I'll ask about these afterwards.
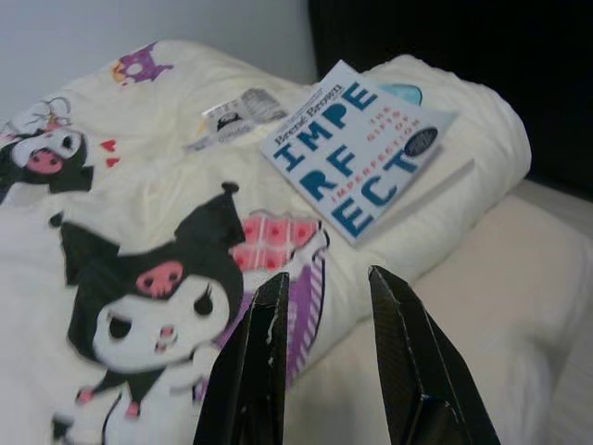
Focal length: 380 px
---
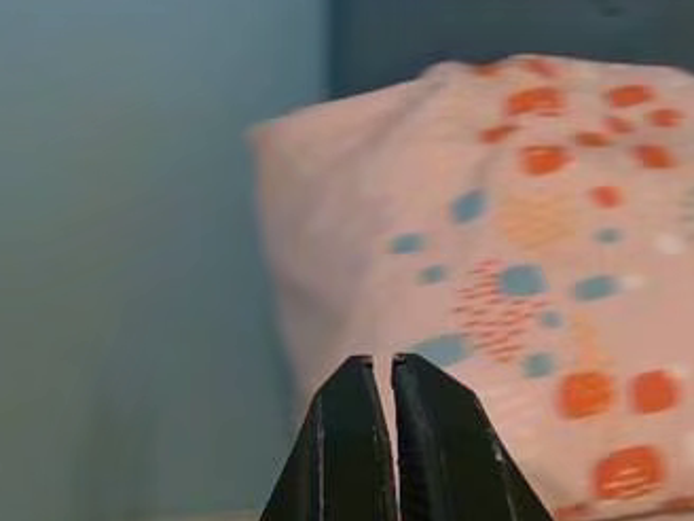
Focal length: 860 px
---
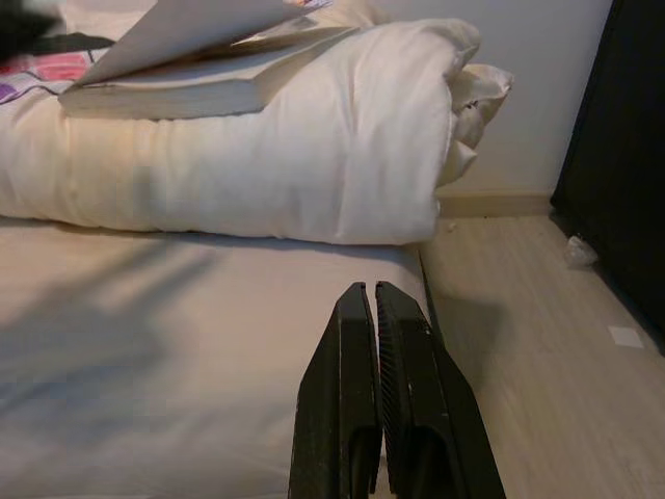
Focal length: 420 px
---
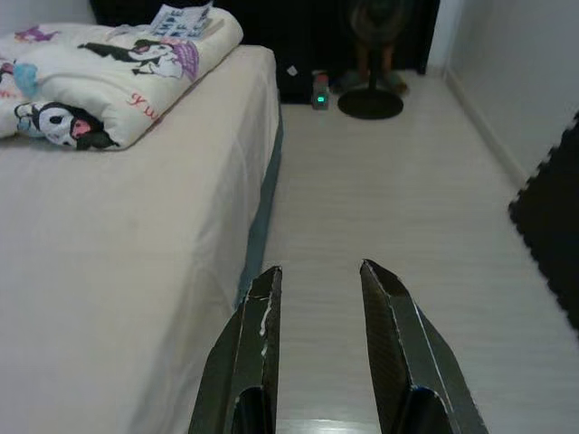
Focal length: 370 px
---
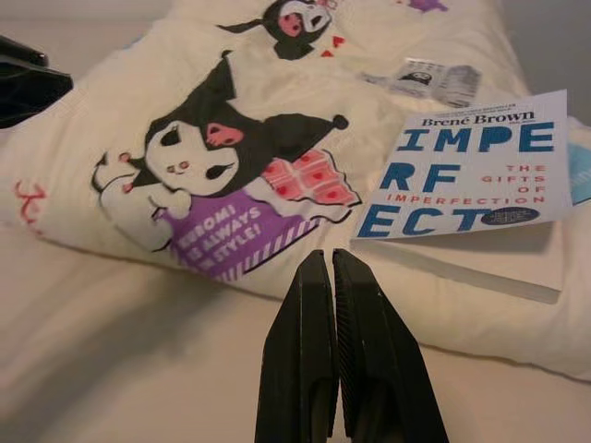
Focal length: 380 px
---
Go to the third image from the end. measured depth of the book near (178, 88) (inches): 10
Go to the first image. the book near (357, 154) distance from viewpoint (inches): 15
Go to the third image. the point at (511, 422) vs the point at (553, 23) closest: point at (511, 422)
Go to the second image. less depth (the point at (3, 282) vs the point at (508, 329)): point at (508, 329)
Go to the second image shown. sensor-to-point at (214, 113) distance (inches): 32
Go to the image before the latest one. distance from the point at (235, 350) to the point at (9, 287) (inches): 24
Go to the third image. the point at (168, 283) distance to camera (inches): 9
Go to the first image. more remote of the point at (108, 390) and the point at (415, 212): point at (415, 212)
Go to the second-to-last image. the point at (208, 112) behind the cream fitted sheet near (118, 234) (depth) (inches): 11
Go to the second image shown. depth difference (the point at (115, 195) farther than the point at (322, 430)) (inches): 29
